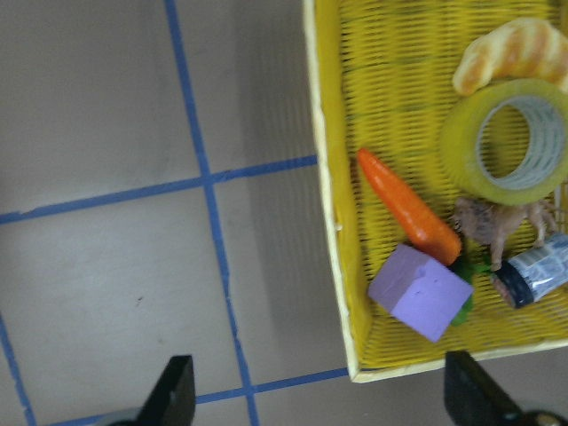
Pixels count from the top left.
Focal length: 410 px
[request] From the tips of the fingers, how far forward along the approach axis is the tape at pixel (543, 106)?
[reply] 22.2 centimetres
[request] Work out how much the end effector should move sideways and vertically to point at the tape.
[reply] right: 21.5 centimetres and up: 13.2 centimetres
